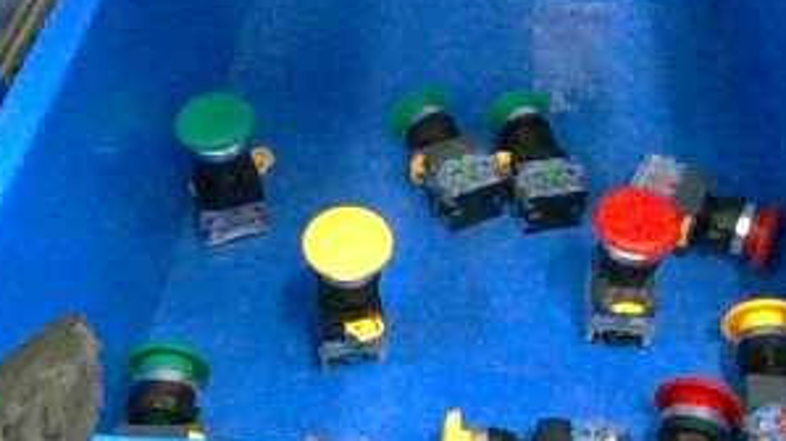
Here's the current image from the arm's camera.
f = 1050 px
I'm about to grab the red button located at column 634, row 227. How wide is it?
Approximately 4.0 cm
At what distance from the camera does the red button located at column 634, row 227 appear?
Approximately 47.5 cm
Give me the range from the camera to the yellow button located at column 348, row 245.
Approximately 46.9 cm
